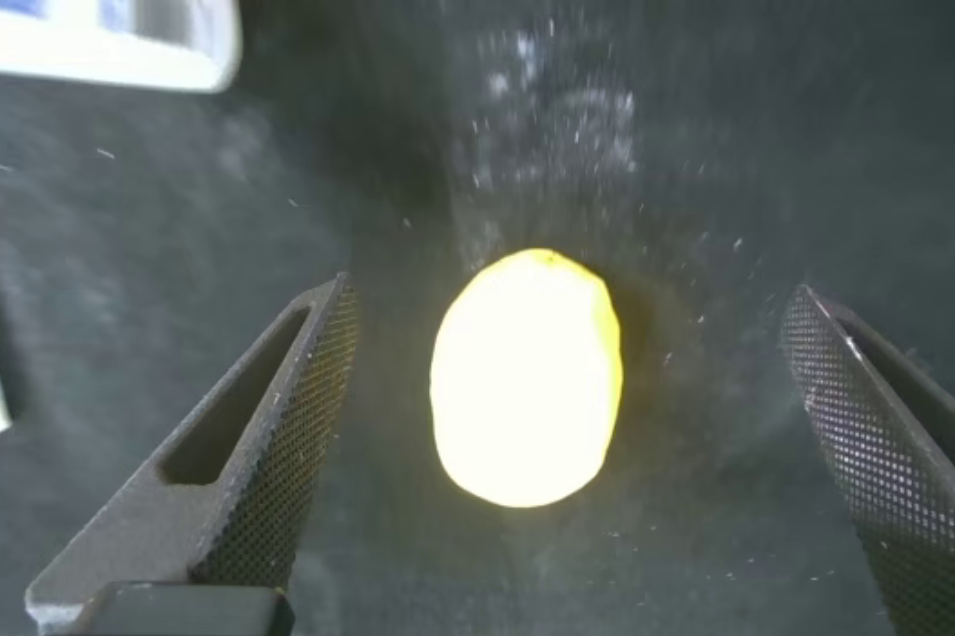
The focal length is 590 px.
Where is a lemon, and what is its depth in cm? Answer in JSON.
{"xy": [526, 359], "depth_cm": 16.3}
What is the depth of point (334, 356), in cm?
11.3
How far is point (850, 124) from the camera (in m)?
0.177
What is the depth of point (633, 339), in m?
0.207
